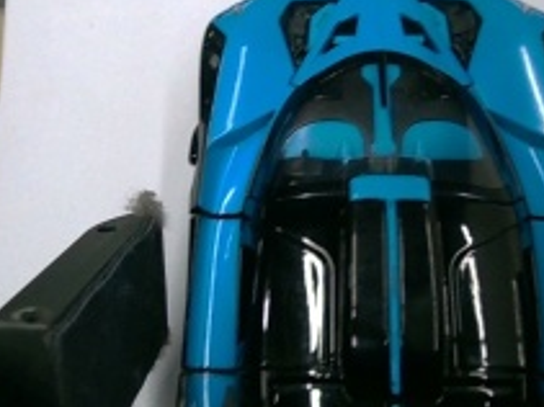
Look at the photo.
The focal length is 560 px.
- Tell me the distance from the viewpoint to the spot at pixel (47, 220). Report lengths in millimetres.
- About 123 millimetres from the camera.
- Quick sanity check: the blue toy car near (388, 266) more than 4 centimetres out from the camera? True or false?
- True
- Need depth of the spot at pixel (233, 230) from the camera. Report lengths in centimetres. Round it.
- 9 centimetres, roughly.
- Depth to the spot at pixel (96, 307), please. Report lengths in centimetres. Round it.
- Its depth is about 7 centimetres.
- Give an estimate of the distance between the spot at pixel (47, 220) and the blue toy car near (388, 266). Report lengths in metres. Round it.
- ~0.08 metres
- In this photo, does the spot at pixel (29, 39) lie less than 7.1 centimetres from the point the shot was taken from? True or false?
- False
